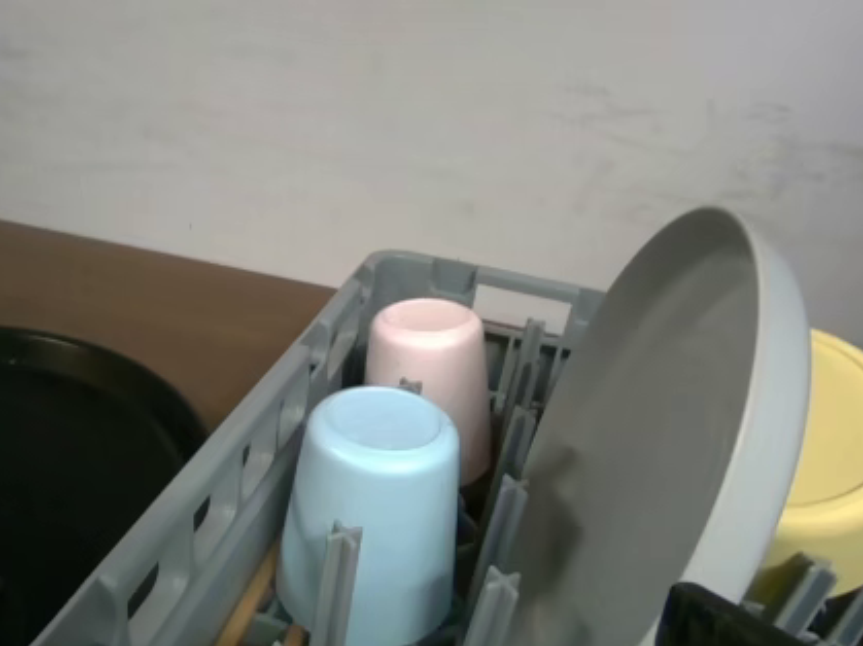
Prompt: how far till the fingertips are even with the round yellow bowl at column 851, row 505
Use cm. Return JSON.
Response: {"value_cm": 11.7}

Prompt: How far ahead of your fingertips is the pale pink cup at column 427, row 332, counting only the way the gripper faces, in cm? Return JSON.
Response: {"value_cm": 23.3}

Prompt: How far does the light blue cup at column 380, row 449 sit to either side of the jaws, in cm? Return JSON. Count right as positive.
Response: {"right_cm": 1.4}

